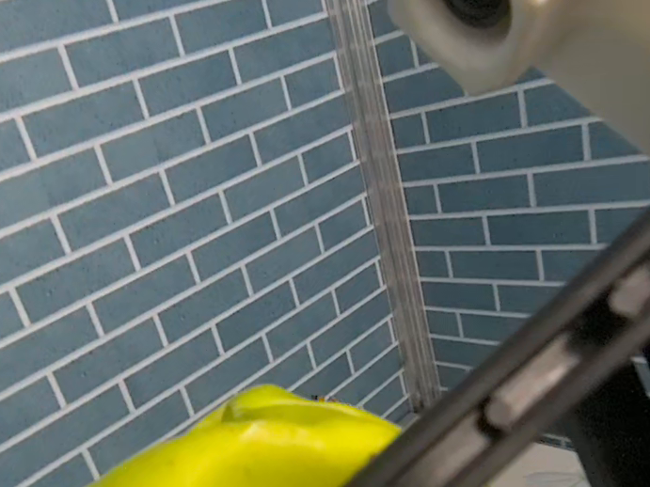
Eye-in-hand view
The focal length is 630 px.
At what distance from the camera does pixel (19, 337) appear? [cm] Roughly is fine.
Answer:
Around 55cm.
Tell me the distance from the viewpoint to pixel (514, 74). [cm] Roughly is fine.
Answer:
Around 11cm.
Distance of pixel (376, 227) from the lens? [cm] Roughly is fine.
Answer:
Around 90cm.
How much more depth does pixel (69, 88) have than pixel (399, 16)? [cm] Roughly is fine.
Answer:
Around 48cm.
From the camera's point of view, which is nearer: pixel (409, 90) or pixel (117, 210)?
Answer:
Pixel (117, 210).
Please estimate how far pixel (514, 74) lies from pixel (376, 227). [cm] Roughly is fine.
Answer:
Around 79cm.
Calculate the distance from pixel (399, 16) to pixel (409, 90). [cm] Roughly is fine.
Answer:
Around 72cm.
